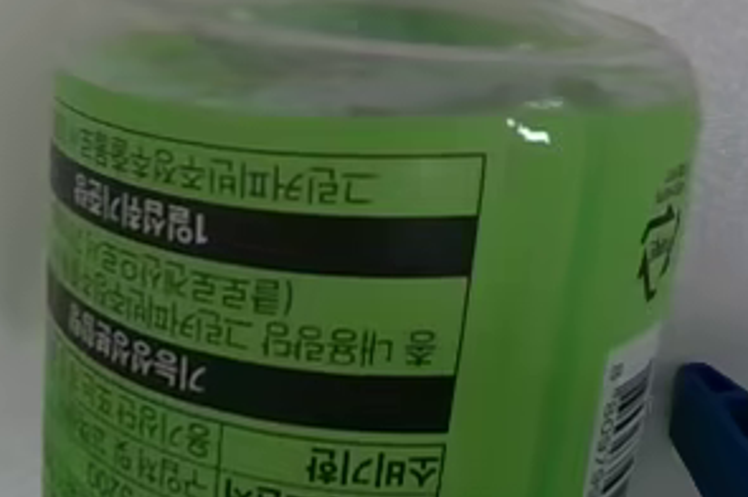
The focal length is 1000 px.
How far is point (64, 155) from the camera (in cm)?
8.8
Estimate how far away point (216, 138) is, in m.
0.07
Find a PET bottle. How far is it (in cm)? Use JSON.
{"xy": [361, 493], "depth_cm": 7.8}
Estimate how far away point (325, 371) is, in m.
0.08
